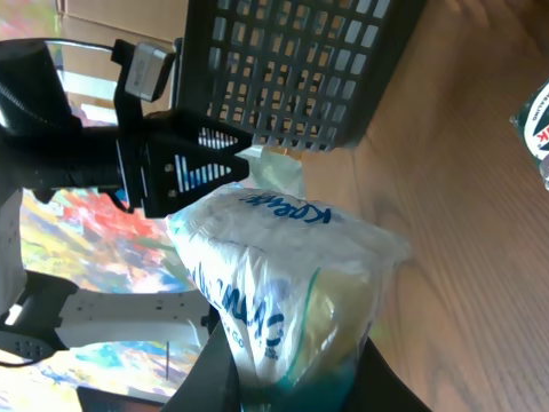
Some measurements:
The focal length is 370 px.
Q: Compute the depth of the tissue pack at (292, 287) in camera coordinates. Give it in centimeters.
A: Approximately 6.8 cm
Q: Depth ordering question: the spot at (166, 369) in front of the spot at (303, 355) relative to the camera? Answer yes or no.
A: No
Q: Distance of the spot at (455, 366) from the lens in centimeters?
A: Approximately 26.7 cm
Q: What's the range from the camera to the spot at (15, 256) in centimeters?
A: Approximately 41.7 cm
Q: Which one is closer up, the spot at (124, 380) or the spot at (500, 350)?
A: The spot at (500, 350)
